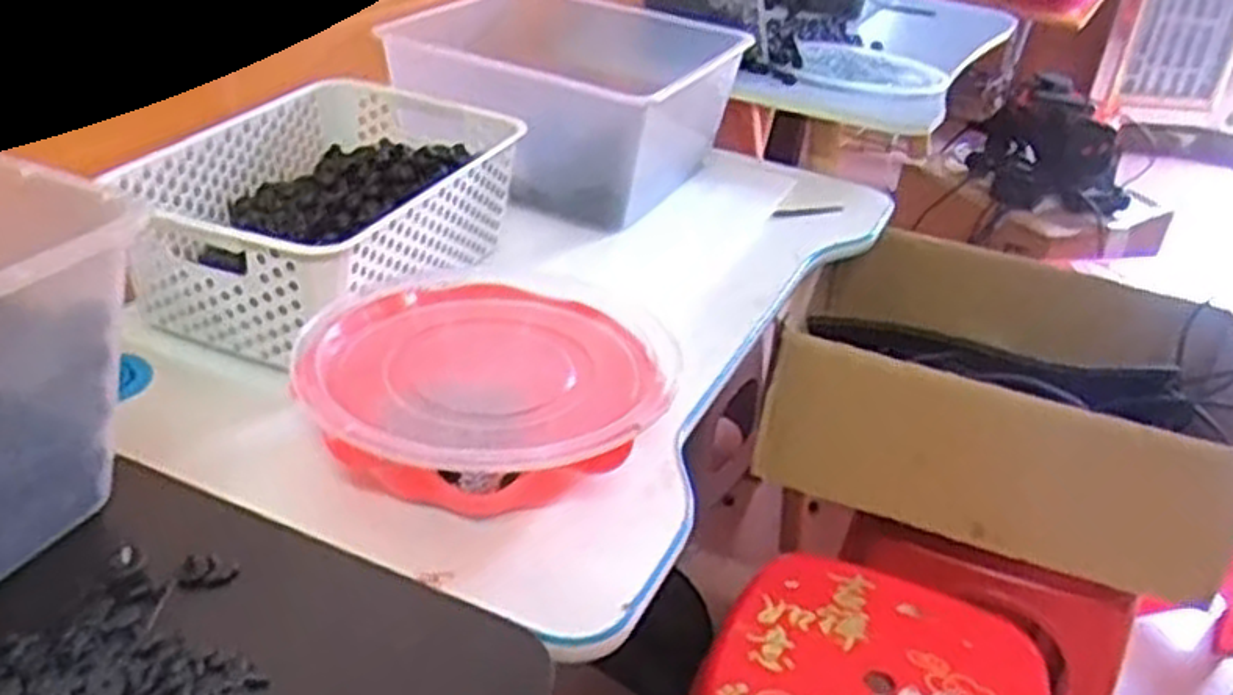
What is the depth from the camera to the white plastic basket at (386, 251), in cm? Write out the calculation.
Edge pixels: (133, 300), (526, 127)
Actual size across the view ~ 34.6 cm
Size in the image = sqrt((526 - 133)**2 + (300 - 127)**2) = 429 px
Focal length ~ 1070 px
Depth = focal length * actual size / size in the image = 1070 * 34.6 / 429 = 86.3 cm
